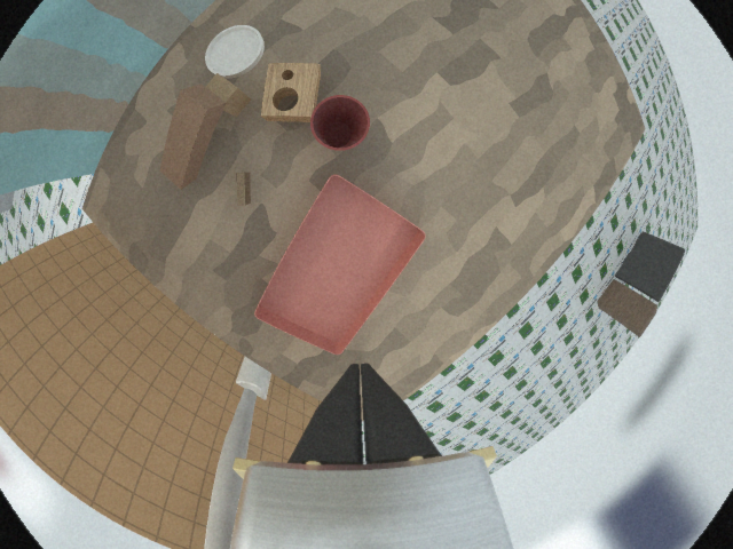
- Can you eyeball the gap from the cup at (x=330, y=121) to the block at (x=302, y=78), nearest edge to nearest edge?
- 1.4 centimetres
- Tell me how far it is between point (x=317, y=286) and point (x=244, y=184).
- 21.3 centimetres
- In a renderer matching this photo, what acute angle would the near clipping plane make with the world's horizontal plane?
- 24 deg
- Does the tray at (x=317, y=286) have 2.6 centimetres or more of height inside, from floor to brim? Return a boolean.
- True
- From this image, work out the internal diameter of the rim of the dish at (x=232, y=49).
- 9.1 centimetres
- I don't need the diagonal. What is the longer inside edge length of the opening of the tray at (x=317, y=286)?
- 26.9 centimetres
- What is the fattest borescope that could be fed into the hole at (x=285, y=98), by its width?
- 3.7 centimetres
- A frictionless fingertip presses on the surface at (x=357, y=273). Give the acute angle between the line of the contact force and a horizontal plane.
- 90 deg
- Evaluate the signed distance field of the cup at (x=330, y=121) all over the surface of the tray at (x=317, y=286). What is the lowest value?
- 3.6 centimetres
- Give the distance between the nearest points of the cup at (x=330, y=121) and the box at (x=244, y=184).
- 12.3 centimetres
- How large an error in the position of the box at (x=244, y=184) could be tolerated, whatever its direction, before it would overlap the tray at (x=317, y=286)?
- 9.1 centimetres
